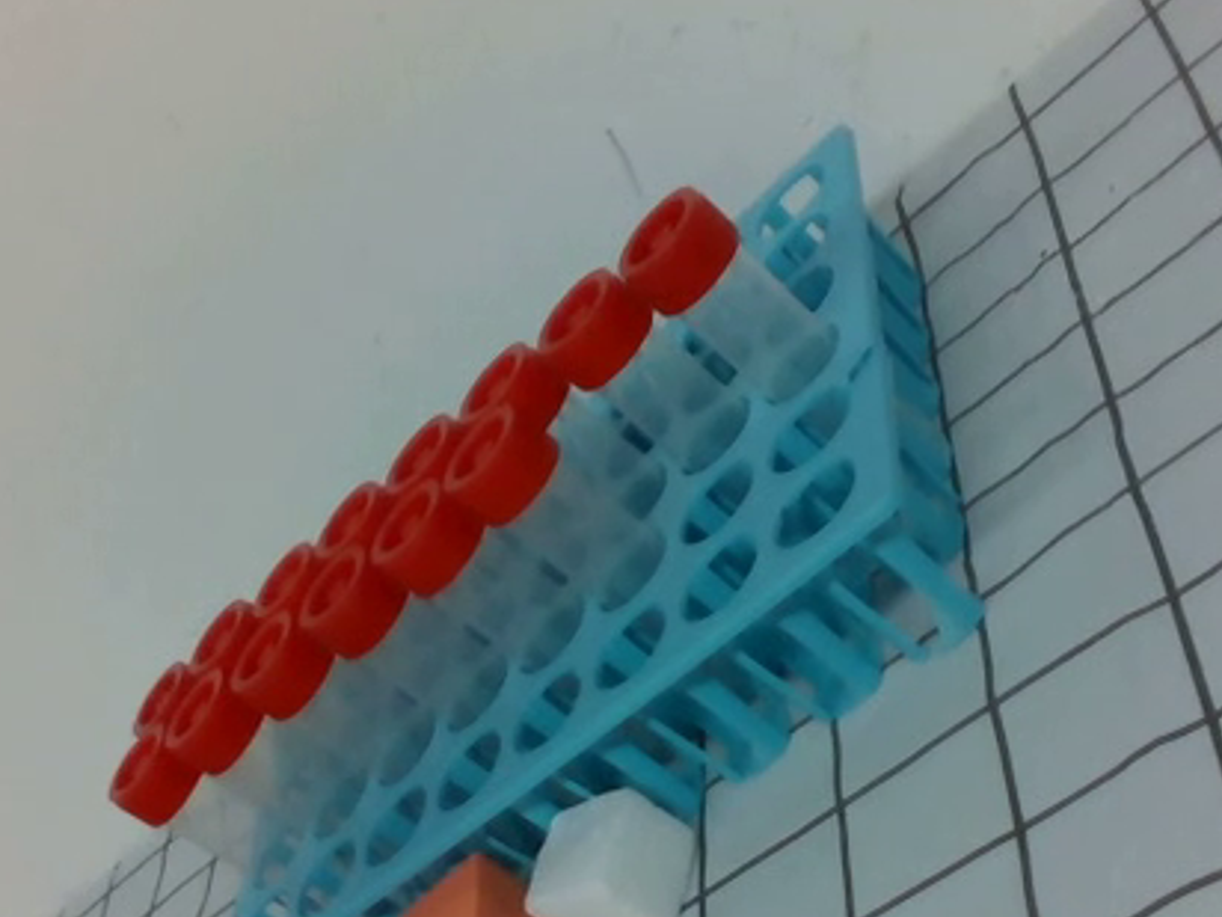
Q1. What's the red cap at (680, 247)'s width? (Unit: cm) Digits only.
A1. 3

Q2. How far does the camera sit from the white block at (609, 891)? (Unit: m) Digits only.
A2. 0.43

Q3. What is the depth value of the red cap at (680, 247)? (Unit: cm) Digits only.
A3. 43

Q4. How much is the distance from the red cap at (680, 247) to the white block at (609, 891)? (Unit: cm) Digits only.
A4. 16

